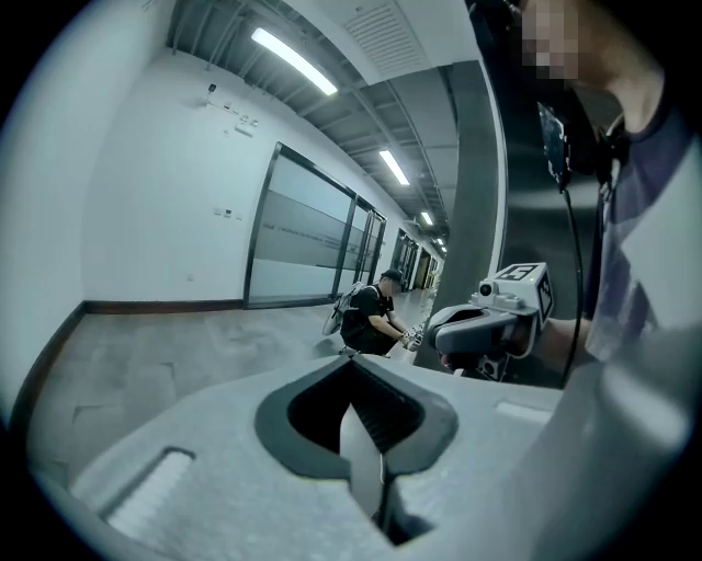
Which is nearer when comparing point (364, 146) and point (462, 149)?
point (462, 149)

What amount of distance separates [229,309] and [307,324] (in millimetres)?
1189

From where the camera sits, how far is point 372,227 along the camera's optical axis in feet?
15.071

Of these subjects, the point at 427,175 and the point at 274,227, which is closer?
the point at 274,227

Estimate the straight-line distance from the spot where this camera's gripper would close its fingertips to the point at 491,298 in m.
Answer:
0.190

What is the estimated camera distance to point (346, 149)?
10.280 feet

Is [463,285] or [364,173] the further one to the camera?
[364,173]

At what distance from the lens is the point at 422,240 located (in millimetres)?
5447

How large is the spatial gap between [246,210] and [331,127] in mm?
2236

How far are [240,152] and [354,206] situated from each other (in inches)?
104.25

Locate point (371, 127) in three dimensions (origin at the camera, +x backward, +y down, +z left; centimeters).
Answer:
(-229.7, -254.8, -31.8)

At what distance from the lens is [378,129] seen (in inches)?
91.47

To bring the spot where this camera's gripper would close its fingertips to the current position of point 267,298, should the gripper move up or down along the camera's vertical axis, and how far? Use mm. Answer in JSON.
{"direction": "down", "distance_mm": 361}

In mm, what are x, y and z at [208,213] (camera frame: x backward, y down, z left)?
(-1624, -773, 1815)

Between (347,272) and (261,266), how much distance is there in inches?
85.39

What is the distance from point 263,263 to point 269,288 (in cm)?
44.4

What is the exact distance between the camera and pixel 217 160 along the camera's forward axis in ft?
4.946

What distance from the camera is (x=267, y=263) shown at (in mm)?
2500

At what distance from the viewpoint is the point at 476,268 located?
0.564m

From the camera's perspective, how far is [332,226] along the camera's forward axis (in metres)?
3.478

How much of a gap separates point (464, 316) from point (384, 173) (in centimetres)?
442.4

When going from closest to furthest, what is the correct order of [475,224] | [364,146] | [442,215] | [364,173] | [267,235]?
[475,224], [267,235], [364,146], [364,173], [442,215]

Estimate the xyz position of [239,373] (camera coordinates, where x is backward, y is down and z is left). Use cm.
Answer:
(-110.2, 83.1, 94.7)

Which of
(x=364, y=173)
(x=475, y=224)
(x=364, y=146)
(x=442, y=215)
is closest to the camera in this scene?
(x=475, y=224)

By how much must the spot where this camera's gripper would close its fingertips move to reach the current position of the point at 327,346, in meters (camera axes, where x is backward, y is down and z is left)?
(-1.843, 0.857, 0.326)

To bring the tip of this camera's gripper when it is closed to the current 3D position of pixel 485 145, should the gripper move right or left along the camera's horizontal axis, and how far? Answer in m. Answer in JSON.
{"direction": "right", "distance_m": 0.593}

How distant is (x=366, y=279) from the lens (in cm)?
494.7
